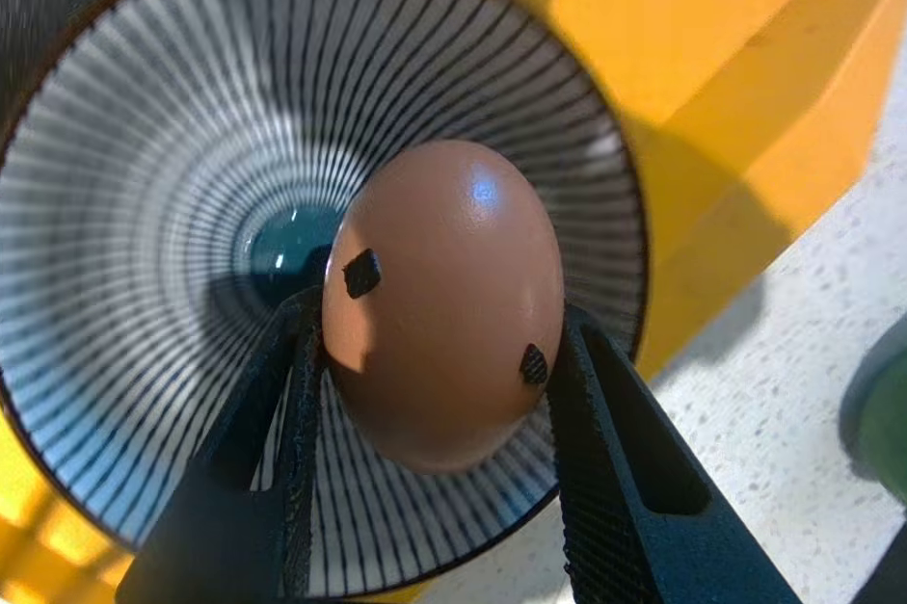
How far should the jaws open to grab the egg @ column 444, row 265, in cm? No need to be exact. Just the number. 4
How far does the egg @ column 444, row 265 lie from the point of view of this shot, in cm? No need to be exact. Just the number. 9
